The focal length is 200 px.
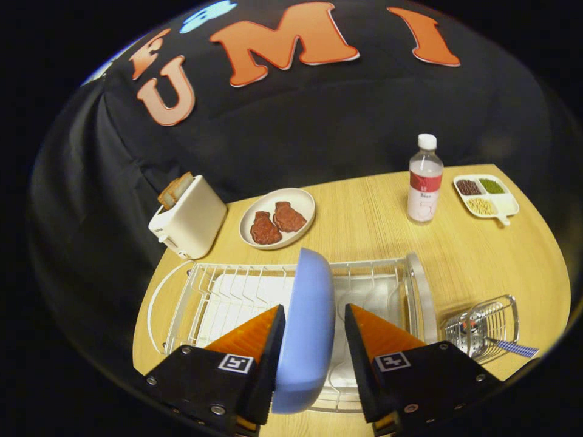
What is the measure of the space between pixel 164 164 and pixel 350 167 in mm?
738

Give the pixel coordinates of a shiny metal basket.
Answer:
[480, 328]

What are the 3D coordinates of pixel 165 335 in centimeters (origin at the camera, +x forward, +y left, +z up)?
(32.0, 31.8, -31.3)

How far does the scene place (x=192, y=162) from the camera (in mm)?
668

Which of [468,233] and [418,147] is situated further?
[418,147]

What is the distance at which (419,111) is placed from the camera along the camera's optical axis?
372mm

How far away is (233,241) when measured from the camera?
1.586 ft

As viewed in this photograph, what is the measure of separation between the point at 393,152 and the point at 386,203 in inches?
8.47

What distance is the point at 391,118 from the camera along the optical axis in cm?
41.5

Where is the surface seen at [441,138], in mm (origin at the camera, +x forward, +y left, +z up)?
(406, -422, 275)

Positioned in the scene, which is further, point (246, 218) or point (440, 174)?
point (246, 218)

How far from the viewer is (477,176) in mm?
328

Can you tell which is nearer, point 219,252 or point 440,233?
point 440,233

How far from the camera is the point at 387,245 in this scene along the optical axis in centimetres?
32.4

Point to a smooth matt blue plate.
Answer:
(307, 328)

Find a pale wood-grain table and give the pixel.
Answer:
[375,218]

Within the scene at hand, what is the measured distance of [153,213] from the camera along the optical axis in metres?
0.764

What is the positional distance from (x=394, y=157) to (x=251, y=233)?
18.29 inches

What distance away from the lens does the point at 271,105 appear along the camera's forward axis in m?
0.459

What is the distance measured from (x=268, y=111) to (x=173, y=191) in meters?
0.347
